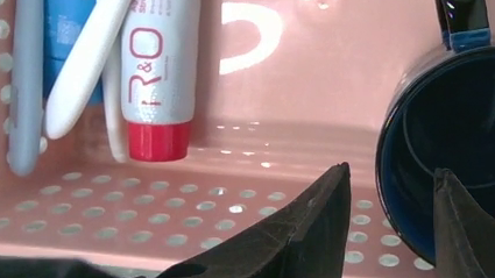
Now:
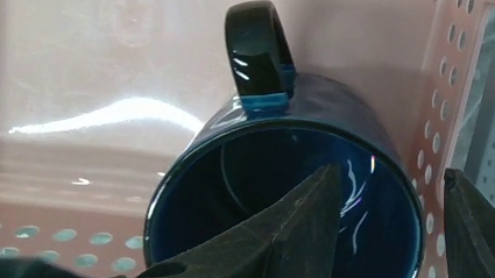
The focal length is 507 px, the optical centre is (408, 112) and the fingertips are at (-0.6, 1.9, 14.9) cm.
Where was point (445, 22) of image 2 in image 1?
out of view
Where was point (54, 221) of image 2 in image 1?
[266, 187]
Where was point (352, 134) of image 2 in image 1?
out of view
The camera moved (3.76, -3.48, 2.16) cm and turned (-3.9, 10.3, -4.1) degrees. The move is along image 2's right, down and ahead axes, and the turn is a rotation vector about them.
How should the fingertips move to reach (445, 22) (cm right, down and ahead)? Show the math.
Match in image 1: out of view, so can't triangulate
Depth by eye ≈ 22.4 cm
Right of the camera = (x - centre x) * depth / focal length = (445 - 408) * 22.4 / 507 = 1.6 cm
Down from the camera = (y - centre y) * depth / focal length = (22 - 112) * 22.4 / 507 = -4.0 cm
From the fingertips = (right, down, depth) - fingertips = (1.6, -4.0, 22.4) - (-0.6, 1.9, 14.9) = (2.2, -5.9, 7.5) cm
Between the fingers? no
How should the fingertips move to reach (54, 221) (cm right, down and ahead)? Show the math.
Match in image 1: (266, 187)
Lens distortion: small
With the camera's turn undone = (266, 187) rotated by (3.9, -10.3, 4.1) degrees = (159, 142)
Shift in x = 159 - 54 = 105 px
Pixels from centre = 159 - 408 = -249 px
Depth = (focal length * move right - pixels from centre * move ahead) / shift = (507 * 3.76 - (-249) * 2.16) / 105 = (1906.32 - (-537.84)) / 105 = 2444.16 / 105 = 23.3 cm
Right of the camera ≈ -16.5 cm
Down from the camera ≈ 5.1 cm
From the fingertips = (right, down, depth) - fingertips = (-16.5, 5.1, 23.3) - (-0.6, 1.9, 14.9) = (-15.9, 3.2, 8.4) cm
Between the fingers? no
